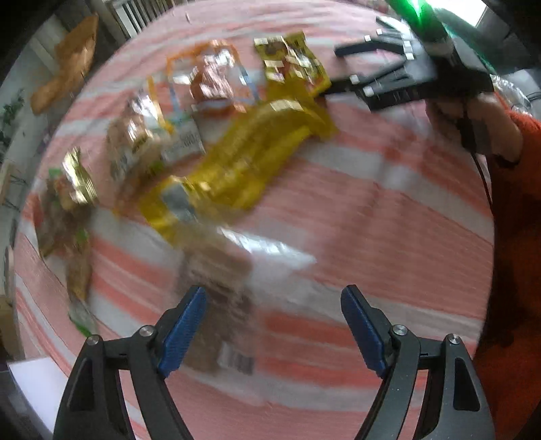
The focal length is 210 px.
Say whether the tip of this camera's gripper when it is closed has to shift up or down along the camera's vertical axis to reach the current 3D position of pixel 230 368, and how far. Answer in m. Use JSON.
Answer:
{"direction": "down", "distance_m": 0.067}

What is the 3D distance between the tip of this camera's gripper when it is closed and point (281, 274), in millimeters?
13

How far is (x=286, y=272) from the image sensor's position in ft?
0.463

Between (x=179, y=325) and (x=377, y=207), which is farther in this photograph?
(x=377, y=207)

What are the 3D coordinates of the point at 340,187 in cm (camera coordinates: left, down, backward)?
(-5.1, -3.4, -15.0)

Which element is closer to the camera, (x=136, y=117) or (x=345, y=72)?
(x=136, y=117)

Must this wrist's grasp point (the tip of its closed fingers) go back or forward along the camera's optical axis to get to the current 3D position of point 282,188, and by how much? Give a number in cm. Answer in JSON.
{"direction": "forward", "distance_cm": 2.1}

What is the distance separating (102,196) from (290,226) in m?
0.192

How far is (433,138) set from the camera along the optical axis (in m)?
0.157

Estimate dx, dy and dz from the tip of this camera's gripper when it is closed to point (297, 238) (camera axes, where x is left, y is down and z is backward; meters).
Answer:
(-0.017, -0.031, -0.014)

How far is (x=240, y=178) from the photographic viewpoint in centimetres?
14.1

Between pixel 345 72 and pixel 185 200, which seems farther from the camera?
pixel 345 72

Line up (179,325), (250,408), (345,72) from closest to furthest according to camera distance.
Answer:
(179,325), (250,408), (345,72)

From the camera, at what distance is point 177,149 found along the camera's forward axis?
152mm

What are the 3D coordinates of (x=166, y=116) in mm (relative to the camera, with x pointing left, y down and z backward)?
(104, -112, -160)

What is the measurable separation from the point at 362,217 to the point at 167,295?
0.160 metres

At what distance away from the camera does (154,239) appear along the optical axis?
0.490 feet

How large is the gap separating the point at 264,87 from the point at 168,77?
0.112m

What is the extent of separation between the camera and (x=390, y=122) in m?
0.161

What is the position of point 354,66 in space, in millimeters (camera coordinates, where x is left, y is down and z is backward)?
(-97, -199, -177)

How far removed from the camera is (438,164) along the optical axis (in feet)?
0.499

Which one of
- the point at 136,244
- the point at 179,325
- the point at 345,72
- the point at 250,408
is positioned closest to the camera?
the point at 179,325

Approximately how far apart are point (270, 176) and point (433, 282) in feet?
0.531

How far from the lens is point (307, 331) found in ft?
0.437

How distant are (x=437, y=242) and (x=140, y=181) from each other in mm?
269

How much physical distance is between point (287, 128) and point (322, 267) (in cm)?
10.5

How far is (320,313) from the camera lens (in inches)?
5.32
